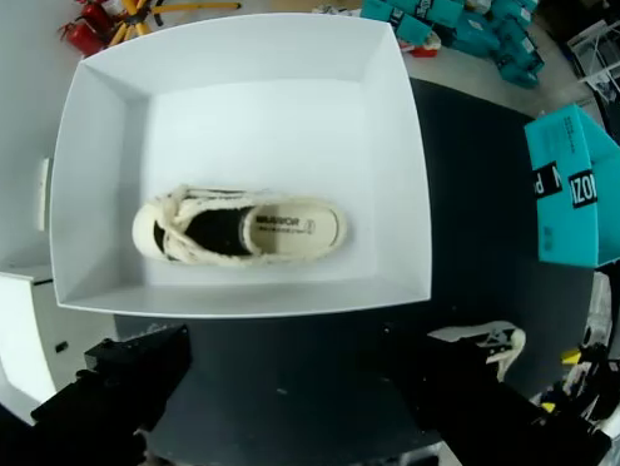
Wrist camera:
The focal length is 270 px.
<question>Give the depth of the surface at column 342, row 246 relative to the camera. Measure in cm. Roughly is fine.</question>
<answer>~35 cm</answer>
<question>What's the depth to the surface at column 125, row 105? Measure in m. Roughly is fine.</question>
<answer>~0.31 m</answer>
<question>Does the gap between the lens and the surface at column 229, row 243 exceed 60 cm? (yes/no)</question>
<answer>no</answer>
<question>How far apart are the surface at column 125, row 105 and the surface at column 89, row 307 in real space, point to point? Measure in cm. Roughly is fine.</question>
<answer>~31 cm</answer>
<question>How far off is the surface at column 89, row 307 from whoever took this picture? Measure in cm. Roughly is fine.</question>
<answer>~18 cm</answer>
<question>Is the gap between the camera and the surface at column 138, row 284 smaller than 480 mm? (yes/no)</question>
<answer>yes</answer>
